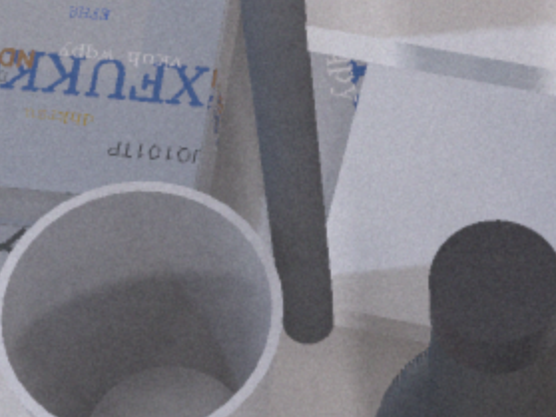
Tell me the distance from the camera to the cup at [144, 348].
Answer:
~88.6 cm.
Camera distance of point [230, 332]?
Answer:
~86.3 cm.
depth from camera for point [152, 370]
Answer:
~89.6 cm.
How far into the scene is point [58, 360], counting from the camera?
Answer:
~85.6 cm.
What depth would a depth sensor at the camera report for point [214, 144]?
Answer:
~92.6 cm.
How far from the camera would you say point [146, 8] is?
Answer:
~92.7 cm.
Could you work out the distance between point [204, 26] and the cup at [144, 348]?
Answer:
~10.6 cm.
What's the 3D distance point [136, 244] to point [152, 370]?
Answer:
~6.8 cm.
